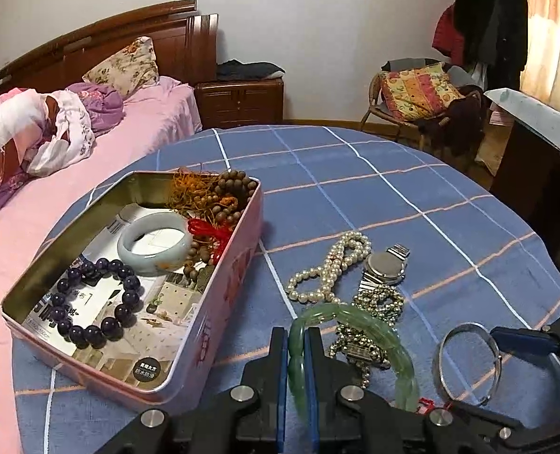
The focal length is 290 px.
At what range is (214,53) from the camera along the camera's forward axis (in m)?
1.56

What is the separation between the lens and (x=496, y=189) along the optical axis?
1091mm

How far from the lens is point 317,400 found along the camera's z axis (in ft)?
0.23

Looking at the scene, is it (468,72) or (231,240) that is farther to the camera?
(468,72)

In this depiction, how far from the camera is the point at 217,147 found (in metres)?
0.41

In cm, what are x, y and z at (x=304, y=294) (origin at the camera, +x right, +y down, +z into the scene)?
(1.8, 4.9, 20.7)

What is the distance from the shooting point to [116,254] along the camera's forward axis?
9.15 inches

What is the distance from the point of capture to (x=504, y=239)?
0.26m

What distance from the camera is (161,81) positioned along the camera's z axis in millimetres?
1482

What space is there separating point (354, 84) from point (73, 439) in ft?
7.86

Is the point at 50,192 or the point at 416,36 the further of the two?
the point at 416,36

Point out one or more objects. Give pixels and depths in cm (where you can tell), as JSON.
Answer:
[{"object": "pale bangle", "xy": [154, 243]}, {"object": "green jade bangle", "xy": [360, 321]}, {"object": "dark bead bracelet", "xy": [98, 302]}, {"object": "round table", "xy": [384, 182], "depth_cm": 35.0}, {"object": "chair", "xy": [374, 96], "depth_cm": 144.0}, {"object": "open pink tin", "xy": [214, 342], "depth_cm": 16.3}]

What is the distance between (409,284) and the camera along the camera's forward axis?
0.22m

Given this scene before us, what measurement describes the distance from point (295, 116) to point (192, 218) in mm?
2099

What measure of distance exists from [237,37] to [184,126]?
0.95m

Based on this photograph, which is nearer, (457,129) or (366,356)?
(366,356)

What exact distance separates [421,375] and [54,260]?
287 mm

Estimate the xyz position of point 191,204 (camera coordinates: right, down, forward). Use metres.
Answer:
(-0.079, -0.021, 0.254)
